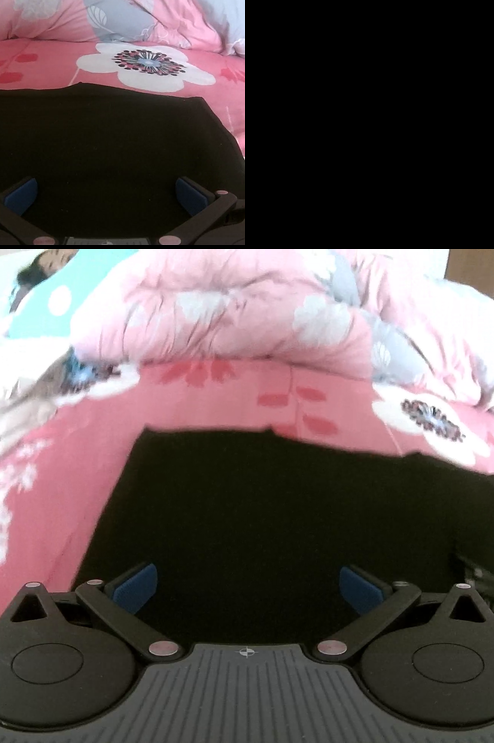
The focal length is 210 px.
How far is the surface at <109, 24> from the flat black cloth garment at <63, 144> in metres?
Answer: ~0.335 m.
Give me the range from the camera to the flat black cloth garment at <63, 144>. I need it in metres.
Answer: ~0.166 m.
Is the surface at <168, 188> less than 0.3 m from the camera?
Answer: Yes.
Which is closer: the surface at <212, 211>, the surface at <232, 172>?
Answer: The surface at <212, 211>.
